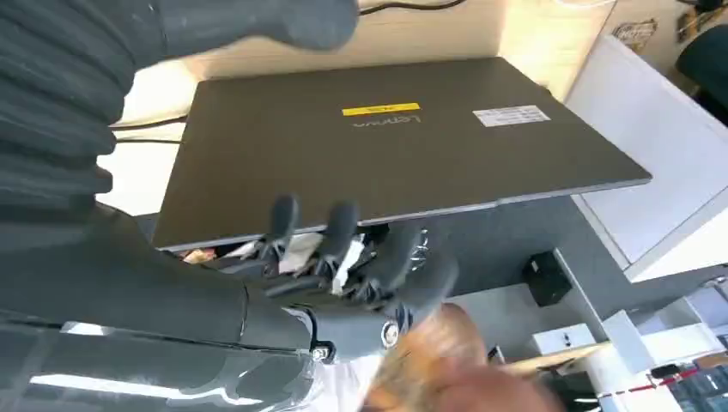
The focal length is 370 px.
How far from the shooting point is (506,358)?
2566mm

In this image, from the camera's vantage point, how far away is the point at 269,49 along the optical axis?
0.406m

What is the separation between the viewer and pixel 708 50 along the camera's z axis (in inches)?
19.14

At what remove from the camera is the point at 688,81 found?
0.553m

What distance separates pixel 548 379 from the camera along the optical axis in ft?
9.012
